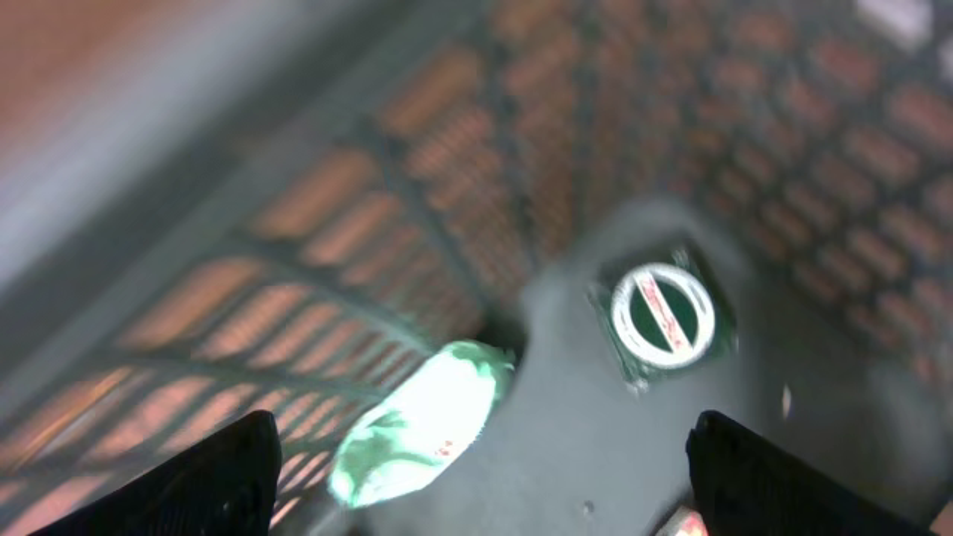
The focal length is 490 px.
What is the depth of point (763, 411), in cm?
27.8
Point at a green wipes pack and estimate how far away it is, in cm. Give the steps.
Location: (408, 438)
Opposite edges: (338, 501), (505, 353)
Size in the image = √((505 − 338)² + (501 − 353)²) = 223 px
True size ≈ 11.4 cm
Distance = focal length × true size / size in the image = 490 × 11.4 / 223 = 25.0 cm
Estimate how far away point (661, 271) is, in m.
0.279
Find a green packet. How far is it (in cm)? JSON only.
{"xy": [657, 297], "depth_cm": 27.4}
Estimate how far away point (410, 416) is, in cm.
24.9
